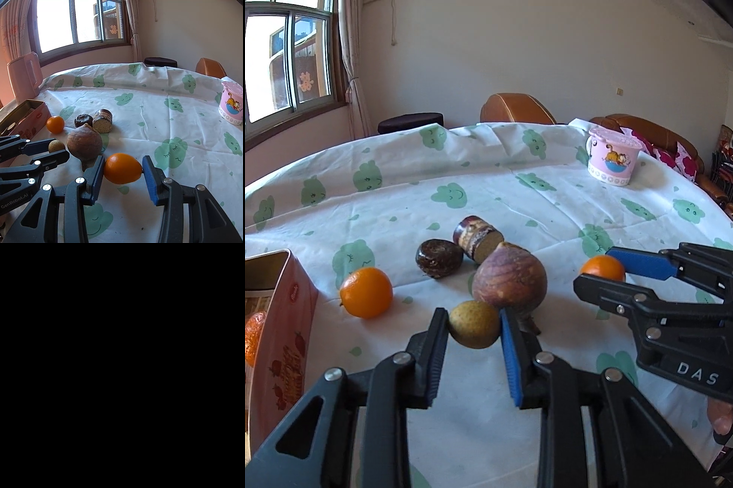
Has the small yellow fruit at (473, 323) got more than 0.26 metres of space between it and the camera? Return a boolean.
False

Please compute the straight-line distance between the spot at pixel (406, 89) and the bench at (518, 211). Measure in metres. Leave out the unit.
2.395

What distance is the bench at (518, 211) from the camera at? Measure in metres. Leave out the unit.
0.261

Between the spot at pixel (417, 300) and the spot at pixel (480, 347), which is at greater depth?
spot at pixel (417, 300)

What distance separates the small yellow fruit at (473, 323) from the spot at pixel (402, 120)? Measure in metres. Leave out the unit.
2.072

